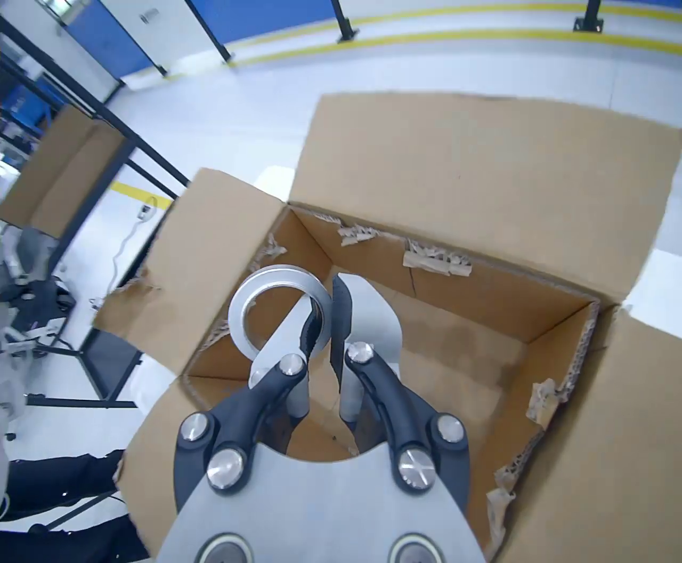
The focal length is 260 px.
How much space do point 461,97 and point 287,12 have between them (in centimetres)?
252.4

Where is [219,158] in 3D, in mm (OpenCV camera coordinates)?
(-823, -931, 1867)

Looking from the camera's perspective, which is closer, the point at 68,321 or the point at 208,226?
the point at 208,226

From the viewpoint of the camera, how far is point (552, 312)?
20.2cm

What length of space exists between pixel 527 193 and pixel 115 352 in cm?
108.8

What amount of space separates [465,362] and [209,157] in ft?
7.28

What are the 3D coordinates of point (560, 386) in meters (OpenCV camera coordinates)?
(0.148, 0.065, 0.156)

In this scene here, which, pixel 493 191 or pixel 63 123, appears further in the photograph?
pixel 63 123

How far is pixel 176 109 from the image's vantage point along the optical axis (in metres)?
2.42

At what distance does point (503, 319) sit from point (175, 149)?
8.900 ft

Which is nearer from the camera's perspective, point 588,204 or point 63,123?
point 588,204

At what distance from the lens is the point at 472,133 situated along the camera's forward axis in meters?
0.20

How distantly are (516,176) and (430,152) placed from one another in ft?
0.24

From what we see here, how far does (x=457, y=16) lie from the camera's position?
146.0cm

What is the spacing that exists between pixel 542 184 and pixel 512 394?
22.0 cm

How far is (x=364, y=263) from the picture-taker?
0.35m

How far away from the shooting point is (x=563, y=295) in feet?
0.57

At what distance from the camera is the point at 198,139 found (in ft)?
6.80

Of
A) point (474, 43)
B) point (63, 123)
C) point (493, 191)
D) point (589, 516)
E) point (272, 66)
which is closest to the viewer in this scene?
point (589, 516)

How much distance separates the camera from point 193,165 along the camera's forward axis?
1.96 m

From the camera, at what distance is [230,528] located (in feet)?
0.17

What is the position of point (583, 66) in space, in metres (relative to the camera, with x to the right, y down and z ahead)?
(1.247, -1.077, 1.078)

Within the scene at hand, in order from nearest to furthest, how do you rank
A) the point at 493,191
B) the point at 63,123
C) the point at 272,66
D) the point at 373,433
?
the point at 373,433 < the point at 493,191 < the point at 63,123 < the point at 272,66
